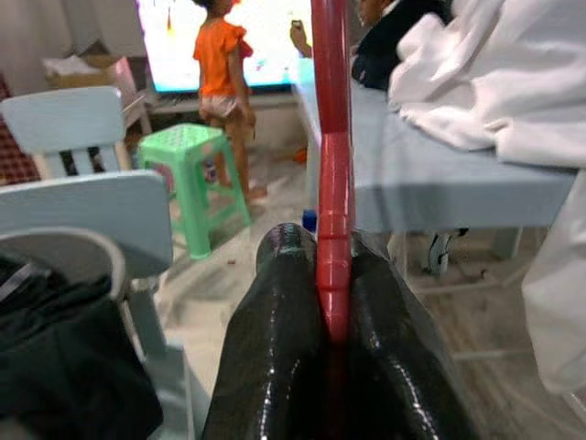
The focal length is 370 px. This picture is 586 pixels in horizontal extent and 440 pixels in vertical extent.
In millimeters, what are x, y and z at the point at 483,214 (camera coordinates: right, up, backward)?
(149, 5, -288)

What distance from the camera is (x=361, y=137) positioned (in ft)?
1.233

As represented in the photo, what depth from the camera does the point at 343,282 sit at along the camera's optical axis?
6.6 centimetres

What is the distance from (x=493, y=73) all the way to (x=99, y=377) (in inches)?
18.58

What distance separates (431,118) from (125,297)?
0.406 m

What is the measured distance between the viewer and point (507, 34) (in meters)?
0.324

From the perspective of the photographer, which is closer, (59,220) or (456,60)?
(456,60)

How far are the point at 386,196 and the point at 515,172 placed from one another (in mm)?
112

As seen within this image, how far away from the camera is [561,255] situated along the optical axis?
1.010ft

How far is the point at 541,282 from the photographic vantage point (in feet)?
1.118

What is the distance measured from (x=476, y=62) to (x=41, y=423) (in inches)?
20.56

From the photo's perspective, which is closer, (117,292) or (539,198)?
(539,198)

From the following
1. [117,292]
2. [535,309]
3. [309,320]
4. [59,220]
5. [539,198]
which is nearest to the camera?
[309,320]

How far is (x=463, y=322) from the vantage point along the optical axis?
1103mm

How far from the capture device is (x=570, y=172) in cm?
28.7

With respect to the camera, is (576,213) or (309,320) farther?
(576,213)

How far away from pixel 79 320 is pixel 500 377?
3.309 feet

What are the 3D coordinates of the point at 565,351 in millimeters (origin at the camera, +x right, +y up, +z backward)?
(265, -128, -356)

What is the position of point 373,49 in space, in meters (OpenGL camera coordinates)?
(0.122, 0.265, -0.565)

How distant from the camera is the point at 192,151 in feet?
4.236

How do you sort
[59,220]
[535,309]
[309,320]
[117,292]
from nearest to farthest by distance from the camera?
[309,320], [535,309], [117,292], [59,220]

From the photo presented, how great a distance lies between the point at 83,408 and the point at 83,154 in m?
1.151

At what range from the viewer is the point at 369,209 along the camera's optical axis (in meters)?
0.282
